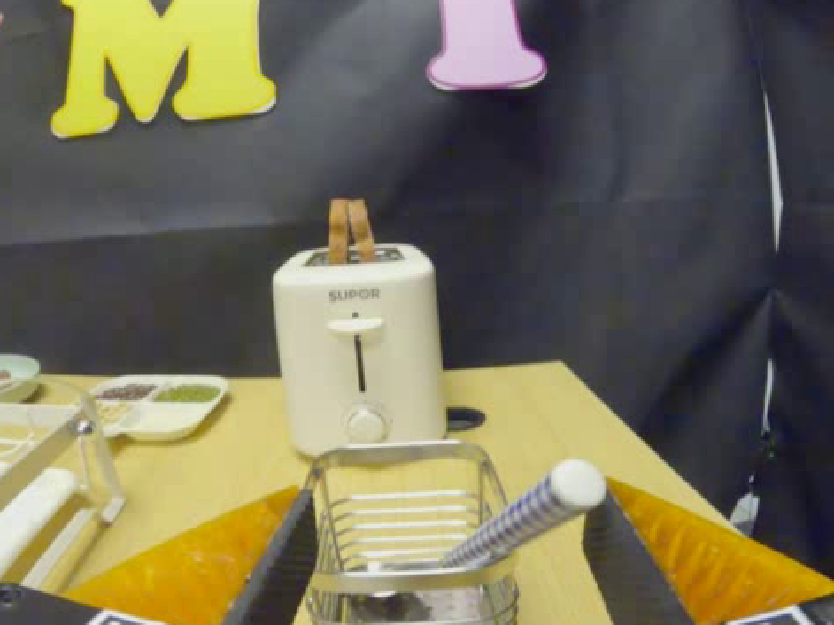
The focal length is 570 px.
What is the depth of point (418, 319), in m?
0.402
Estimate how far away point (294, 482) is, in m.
0.353
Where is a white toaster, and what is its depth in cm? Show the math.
Location: (355, 308)
Opposite edges: (278, 356), (440, 341)
Size in the image = √((440 - 278)² + (356 - 341)²) = 163 px
Actual size ≈ 11.6 cm
Distance = focal length · actual size / size in the image = 570 · 11.6 / 163 = 40.6 cm
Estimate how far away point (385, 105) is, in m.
0.716
